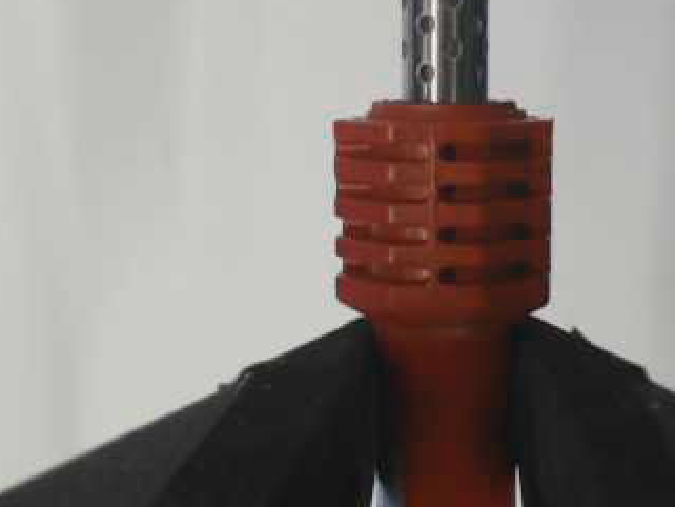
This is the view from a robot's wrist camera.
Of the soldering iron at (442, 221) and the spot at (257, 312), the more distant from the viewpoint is the spot at (257, 312).
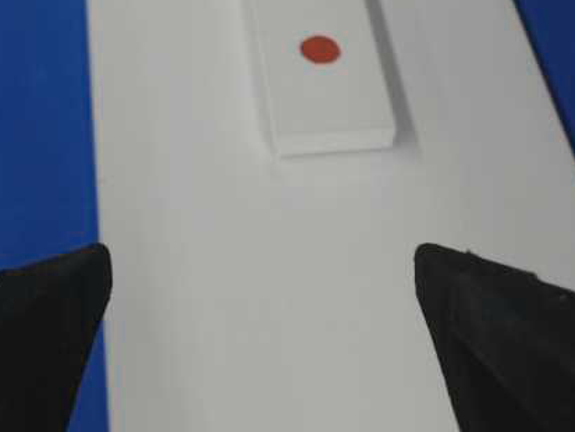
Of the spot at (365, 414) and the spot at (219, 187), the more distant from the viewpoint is the spot at (219, 187).
